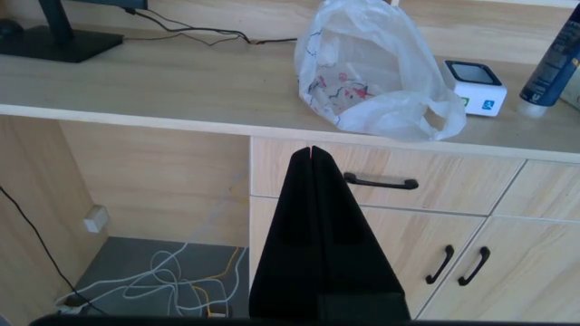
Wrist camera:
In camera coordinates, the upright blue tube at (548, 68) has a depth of 21 in.
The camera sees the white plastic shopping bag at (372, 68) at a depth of 25 in.
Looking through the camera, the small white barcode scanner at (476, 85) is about 21 in away.
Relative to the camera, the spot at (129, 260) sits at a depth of 53 in.
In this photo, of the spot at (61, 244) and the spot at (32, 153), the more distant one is the spot at (61, 244).
